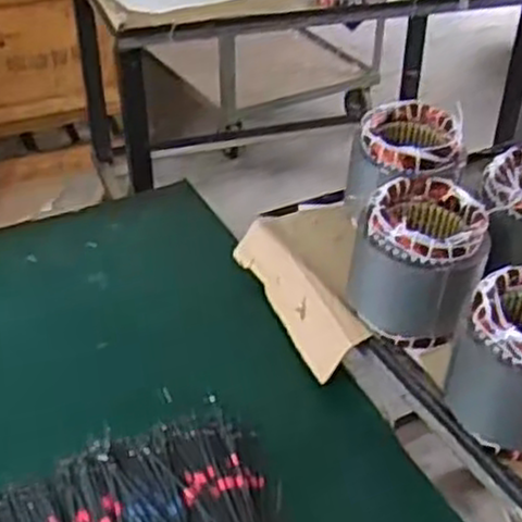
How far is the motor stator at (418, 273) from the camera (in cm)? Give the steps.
Endpoints: (418, 176), (418, 348)
Physical size ≈ 20.9 cm
Apparent size = 348 - 176 = 172 px
Focal length ≈ 820 px
Depth = focal length · physical size / apparent size = 820 · 20.9 / 172 = 99.6 cm
